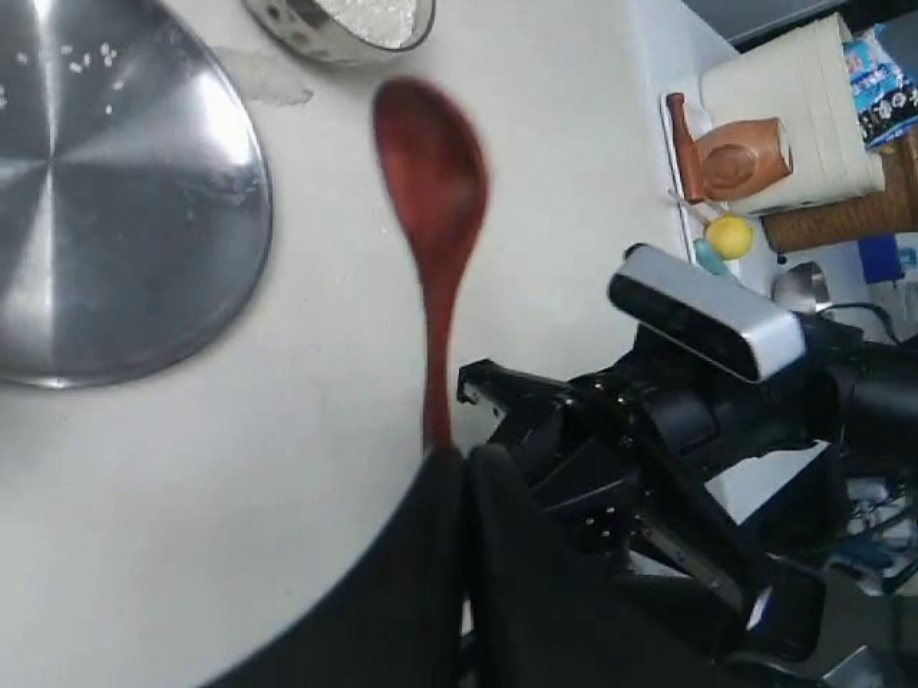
**If the photo were flipped horizontally, which side would the bowl at <304, 25> be on, right or left?**
Right

**If an object at the centre and the bowl at <304, 25> were listed from left to right, would the bowl at <304, 25> be listed before or after the centre object?**
Before

